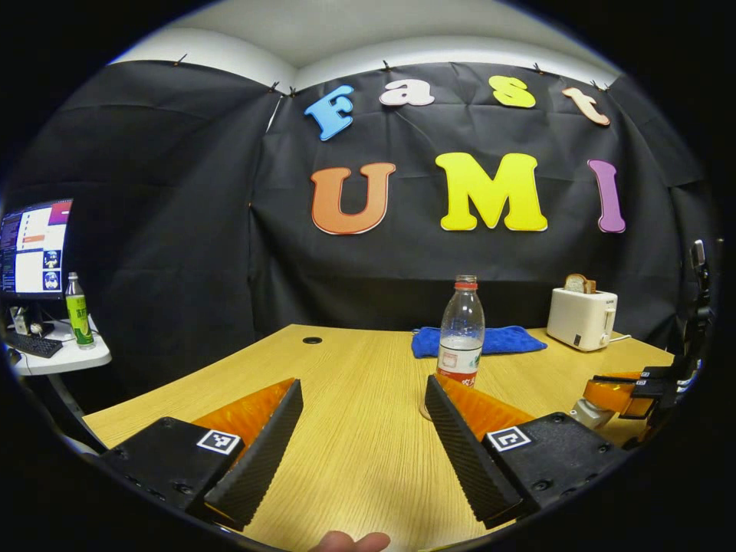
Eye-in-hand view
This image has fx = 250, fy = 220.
I'd like to know which is nearer the camera: the spot at pixel (x=343, y=445) or the spot at pixel (x=277, y=120). Answer in JSON.
Answer:
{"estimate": "spot at pixel (x=343, y=445)"}
What depth does the camera see the spot at pixel (x=491, y=379) at in centimeters? Roughly is fine. Answer in JSON.
Answer:
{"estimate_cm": 37}
Which sits in front relative to the camera, the spot at pixel (x=392, y=190) or the spot at pixel (x=418, y=464)? Answer in JSON.
Answer:
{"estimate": "spot at pixel (x=418, y=464)"}
What's the depth to the spot at pixel (x=520, y=208) in centimeters? Roughly is fine. Answer in JSON.
Answer:
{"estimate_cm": 61}
Camera distance of the spot at pixel (x=329, y=100) in centimeters? Roughly is fine. Answer in JSON.
Answer:
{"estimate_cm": 84}
